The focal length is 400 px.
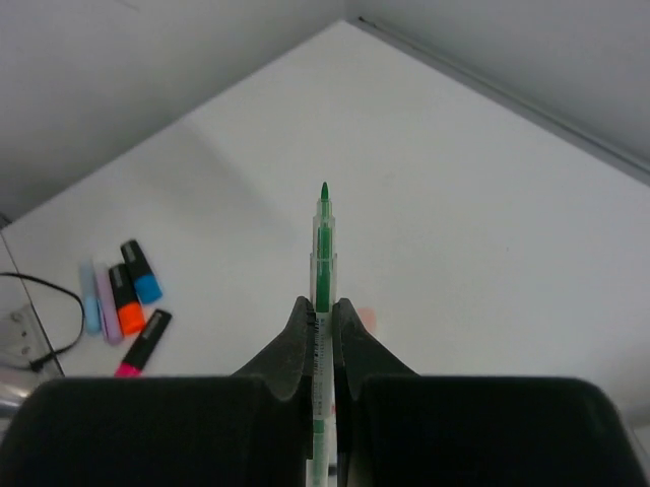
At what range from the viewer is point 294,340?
10.0 centimetres

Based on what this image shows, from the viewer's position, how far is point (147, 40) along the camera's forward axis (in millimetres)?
652

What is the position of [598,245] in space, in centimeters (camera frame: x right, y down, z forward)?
(31.7, -0.1, 46.7)

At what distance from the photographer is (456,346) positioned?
1.406 feet

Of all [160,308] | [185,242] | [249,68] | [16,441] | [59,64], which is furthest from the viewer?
[249,68]

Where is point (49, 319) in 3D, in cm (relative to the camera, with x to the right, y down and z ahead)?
(-36.0, 9.4, 50.6)

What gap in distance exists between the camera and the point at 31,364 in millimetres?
457

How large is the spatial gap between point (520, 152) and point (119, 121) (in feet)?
2.190

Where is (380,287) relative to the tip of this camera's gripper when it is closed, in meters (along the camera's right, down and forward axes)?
(0.062, 0.026, 0.325)

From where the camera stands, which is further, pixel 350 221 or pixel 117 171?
pixel 117 171

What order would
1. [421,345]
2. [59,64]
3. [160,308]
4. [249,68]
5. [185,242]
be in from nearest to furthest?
[421,345]
[160,308]
[185,242]
[59,64]
[249,68]

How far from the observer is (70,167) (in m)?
0.705

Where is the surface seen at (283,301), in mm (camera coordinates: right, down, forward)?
(-55, 67, 479)

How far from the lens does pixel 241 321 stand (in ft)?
1.550

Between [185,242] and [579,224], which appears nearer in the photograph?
[579,224]

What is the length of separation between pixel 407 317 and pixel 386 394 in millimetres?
430

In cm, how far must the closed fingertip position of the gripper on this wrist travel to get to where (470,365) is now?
32.3

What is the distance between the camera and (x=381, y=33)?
76.3cm

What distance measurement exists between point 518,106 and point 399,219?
0.290 meters

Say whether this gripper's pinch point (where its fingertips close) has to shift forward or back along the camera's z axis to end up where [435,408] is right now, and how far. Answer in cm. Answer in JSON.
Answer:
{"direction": "back", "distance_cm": 11.6}

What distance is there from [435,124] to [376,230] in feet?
0.679

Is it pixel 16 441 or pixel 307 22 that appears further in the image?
pixel 307 22

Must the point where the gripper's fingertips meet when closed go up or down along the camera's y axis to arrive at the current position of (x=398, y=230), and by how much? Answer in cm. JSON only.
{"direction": "up", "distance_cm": 4.3}

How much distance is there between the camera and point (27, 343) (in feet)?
1.589

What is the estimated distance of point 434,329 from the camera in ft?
1.447

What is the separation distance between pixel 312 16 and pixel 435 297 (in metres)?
0.670

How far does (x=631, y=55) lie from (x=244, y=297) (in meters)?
0.569
